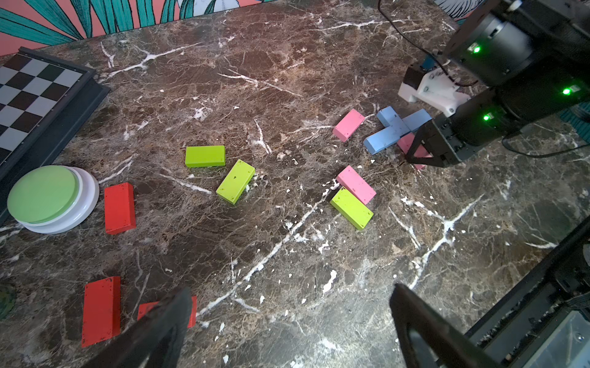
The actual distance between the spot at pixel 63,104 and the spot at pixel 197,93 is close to 0.186 m.
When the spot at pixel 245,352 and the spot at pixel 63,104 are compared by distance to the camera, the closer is the spot at pixel 245,352.
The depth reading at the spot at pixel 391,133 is 0.377 m.
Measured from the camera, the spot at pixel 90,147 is 0.321 m away.
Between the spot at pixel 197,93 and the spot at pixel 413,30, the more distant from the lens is the spot at pixel 413,30.
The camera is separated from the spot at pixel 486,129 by 0.246 m.
